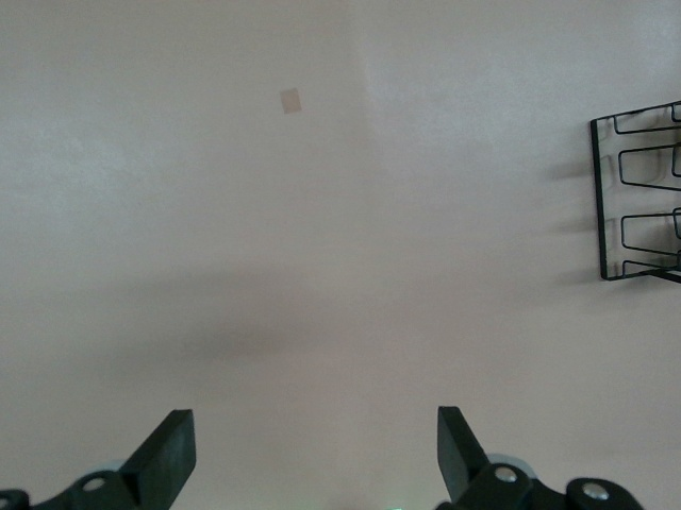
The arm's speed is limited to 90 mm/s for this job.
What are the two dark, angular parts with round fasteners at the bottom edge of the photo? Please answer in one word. Gripper
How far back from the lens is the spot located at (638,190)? roughly 566 millimeters
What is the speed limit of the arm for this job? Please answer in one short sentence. The arm's speed limit is 90 mm/s.
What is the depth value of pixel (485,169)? roughly 563 millimeters
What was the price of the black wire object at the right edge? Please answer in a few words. The photo cannot show that.
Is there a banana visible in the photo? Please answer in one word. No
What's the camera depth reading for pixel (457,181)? roughly 566 millimeters
